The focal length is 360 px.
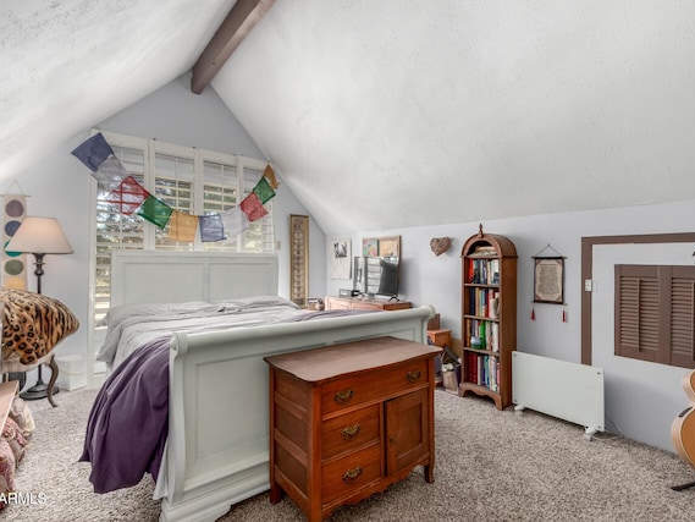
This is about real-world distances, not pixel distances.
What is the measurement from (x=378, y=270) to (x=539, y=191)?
204cm

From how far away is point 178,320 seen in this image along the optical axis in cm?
280

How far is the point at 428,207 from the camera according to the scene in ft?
12.7

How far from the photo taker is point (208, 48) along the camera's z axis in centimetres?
388

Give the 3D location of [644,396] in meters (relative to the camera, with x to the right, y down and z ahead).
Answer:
(2.08, 0.95, 2.53)

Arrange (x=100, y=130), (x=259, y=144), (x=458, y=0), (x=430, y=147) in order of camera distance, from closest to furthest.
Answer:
(x=458, y=0), (x=430, y=147), (x=100, y=130), (x=259, y=144)

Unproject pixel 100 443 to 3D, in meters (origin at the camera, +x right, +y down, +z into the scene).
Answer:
(-1.11, 0.82, 1.65)

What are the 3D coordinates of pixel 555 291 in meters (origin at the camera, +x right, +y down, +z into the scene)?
(1.73, 0.25, 3.01)

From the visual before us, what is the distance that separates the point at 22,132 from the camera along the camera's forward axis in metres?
2.34

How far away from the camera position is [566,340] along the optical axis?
9.71 feet

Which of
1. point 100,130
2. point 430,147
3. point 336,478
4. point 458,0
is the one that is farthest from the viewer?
point 100,130

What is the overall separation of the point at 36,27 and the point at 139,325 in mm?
1893

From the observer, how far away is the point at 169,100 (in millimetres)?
4366

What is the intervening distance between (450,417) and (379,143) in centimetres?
250

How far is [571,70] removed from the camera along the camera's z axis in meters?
2.14

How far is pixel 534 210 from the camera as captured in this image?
10.3ft

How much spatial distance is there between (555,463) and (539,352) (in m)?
1.09

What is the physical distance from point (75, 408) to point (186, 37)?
3.33m

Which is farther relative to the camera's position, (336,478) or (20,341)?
(20,341)

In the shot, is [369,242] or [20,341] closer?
[20,341]

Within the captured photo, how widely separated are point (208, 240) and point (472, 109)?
10.7ft

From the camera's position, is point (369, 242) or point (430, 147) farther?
point (369, 242)

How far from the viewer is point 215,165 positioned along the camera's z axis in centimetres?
469
